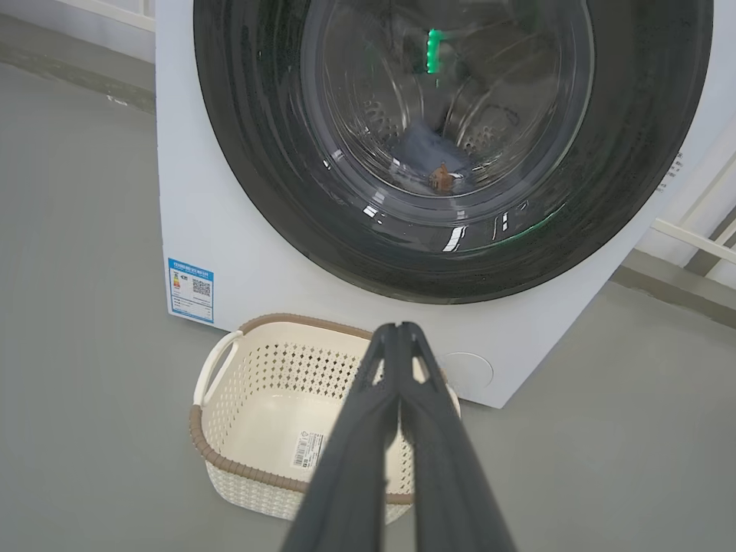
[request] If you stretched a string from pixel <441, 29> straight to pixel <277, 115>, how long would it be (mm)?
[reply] about 196 mm
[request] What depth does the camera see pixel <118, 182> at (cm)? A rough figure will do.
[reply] about 81 cm
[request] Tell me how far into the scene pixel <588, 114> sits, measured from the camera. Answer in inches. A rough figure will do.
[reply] about 13 in
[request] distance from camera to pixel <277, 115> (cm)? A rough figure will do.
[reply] about 39 cm
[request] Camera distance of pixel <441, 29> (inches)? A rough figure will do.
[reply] about 15 in
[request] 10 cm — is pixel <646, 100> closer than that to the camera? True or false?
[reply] false
